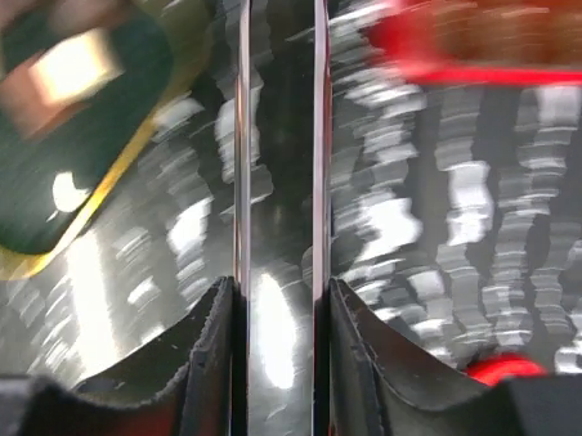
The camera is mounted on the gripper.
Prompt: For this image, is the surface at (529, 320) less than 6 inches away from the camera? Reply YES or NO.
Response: NO

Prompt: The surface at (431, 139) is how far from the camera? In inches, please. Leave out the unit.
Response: 12

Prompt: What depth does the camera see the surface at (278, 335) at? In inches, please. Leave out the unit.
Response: 13

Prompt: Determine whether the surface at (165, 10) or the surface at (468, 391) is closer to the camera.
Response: surface at (468, 391)

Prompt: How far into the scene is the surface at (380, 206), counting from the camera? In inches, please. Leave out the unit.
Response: 13

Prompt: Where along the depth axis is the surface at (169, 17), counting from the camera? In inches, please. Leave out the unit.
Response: 11

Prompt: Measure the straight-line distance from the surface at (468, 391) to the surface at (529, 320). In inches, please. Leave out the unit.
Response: 12

